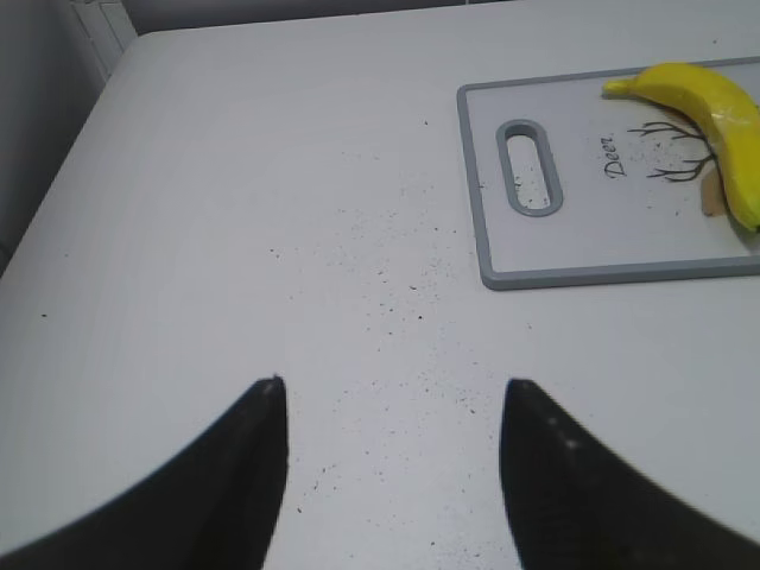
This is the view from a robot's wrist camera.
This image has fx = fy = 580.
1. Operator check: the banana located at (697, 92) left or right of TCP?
right
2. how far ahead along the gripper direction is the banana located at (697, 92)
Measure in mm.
366mm
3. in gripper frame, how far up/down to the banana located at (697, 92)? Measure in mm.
up 41mm
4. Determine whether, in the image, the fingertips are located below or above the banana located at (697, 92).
below
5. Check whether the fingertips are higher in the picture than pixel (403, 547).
yes
